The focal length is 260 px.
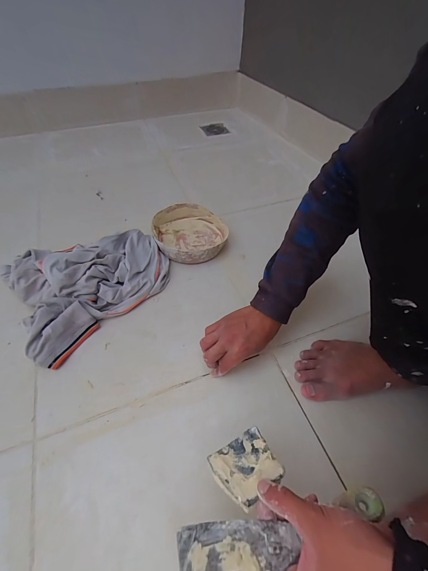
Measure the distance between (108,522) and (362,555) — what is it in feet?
0.98

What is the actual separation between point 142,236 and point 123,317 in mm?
199

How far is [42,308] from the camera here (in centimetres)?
45.4

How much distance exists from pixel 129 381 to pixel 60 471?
14.5cm

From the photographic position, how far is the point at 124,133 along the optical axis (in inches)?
39.30

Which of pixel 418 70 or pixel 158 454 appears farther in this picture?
pixel 158 454

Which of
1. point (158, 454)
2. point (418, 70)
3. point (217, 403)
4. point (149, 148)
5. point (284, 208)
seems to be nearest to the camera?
point (418, 70)

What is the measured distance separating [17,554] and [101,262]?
1.398 feet

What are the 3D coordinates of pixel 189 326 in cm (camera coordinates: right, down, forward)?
(-4.9, 8.3, 52.0)

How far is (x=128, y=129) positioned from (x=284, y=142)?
2.018ft

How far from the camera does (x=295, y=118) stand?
998 mm

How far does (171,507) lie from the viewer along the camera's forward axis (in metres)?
0.35

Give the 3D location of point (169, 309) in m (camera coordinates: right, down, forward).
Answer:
(-0.093, 0.050, 0.537)

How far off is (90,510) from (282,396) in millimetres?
313

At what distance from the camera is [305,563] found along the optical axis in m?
0.22

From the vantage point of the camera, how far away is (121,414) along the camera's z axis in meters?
0.41

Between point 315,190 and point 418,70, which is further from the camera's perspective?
point 315,190

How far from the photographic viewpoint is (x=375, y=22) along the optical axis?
1.429ft

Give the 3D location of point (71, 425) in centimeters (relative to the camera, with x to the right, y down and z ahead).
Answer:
(-22.2, 21.8, 40.2)

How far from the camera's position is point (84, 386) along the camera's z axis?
17.24 inches

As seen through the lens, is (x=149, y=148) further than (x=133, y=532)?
Yes

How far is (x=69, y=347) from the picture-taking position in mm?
470

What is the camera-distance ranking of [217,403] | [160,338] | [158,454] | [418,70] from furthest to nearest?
[160,338], [217,403], [158,454], [418,70]
